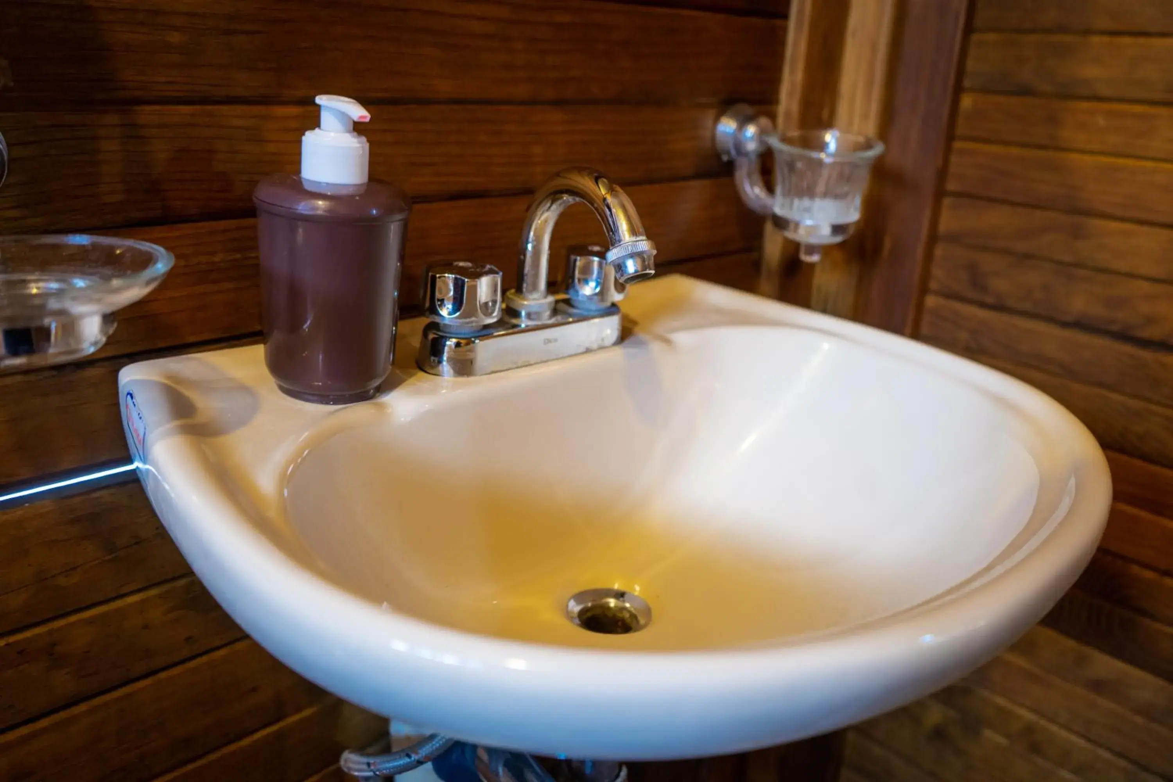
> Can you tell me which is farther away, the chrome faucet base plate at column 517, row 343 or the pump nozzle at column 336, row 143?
the chrome faucet base plate
